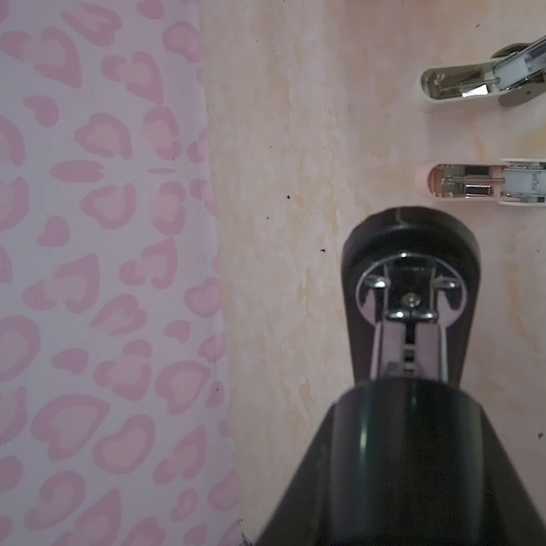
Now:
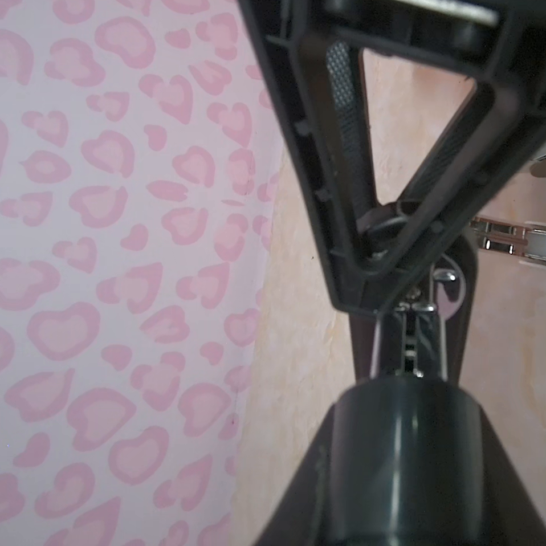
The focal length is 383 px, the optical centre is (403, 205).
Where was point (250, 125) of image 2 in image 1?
[159, 77]
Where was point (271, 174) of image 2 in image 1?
[197, 130]
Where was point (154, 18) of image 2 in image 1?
out of view
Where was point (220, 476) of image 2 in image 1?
[217, 440]
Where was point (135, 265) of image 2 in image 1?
[63, 263]
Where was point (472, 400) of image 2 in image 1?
on the gripper
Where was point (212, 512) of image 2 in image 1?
[216, 472]
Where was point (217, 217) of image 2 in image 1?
[146, 190]
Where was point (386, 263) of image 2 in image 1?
moved
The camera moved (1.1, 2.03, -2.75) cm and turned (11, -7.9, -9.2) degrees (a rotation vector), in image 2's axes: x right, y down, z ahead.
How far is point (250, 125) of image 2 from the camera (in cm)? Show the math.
Same point in image 1: (159, 77)
Lens distortion: small, but non-square pixels can throw off triangulation
Estimated depth ~ 67.6 cm
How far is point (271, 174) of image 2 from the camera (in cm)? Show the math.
Same point in image 1: (197, 130)
Lens distortion: small
Corrected for the turn = (197, 130) rotated by (-11, 7.9, 9.2) degrees = (272, 181)
Shift in y = 181 - 174 = 7 px, too small to triangulate
Estimated depth ~ 69.3 cm
